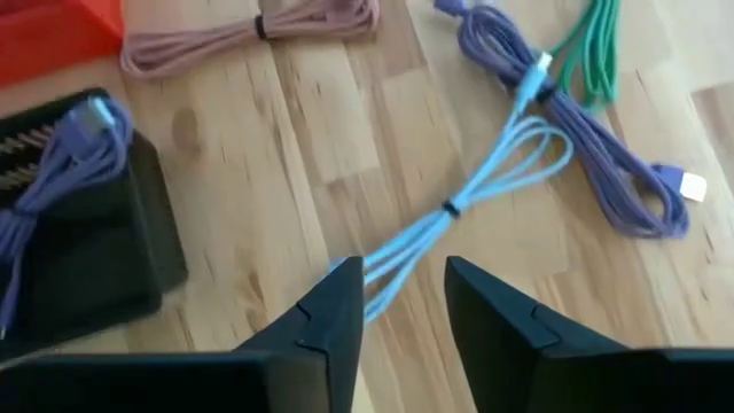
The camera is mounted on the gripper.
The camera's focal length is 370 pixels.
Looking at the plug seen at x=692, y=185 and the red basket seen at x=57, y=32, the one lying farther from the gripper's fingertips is the red basket.
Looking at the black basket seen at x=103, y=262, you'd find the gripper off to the right in this shot.
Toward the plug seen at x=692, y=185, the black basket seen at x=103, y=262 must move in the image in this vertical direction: up.
